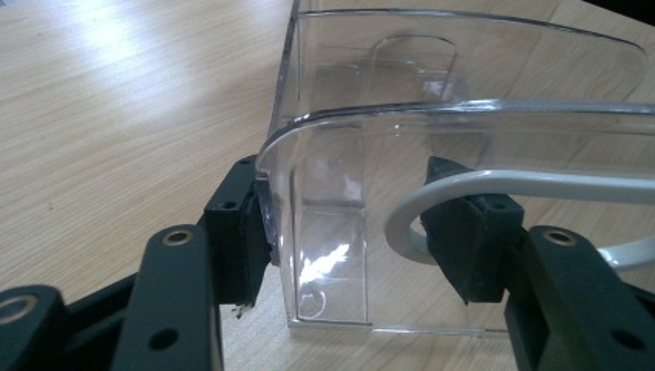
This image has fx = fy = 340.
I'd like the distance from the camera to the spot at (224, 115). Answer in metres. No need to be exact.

Approx. 0.27 m.

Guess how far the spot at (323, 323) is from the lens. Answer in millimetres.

Approx. 176 mm.

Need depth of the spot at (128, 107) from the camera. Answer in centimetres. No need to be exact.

Approx. 27 cm.

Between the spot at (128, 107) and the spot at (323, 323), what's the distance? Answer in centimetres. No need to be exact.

Approx. 23 cm.

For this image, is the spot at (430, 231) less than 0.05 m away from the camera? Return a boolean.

False

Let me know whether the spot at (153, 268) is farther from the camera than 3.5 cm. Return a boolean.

True

